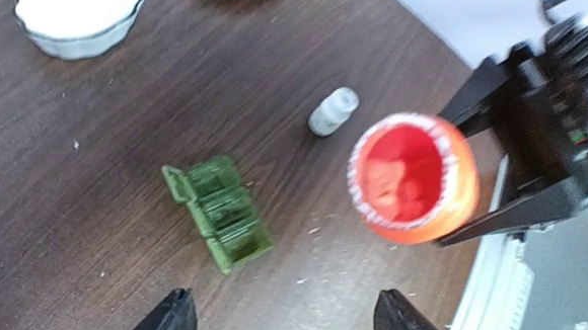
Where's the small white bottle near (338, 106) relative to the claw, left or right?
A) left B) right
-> B
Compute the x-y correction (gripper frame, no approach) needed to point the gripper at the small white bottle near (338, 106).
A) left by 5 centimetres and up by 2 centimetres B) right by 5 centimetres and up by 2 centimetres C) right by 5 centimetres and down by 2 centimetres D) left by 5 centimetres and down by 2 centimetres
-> C
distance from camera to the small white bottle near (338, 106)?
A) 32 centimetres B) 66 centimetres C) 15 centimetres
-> A
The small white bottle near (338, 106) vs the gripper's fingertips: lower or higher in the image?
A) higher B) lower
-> A
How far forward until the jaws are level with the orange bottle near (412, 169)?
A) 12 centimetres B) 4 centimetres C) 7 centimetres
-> B
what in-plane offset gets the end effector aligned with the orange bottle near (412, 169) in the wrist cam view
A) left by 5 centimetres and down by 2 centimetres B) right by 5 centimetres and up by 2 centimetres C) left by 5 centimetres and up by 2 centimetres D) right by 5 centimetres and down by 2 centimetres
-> B
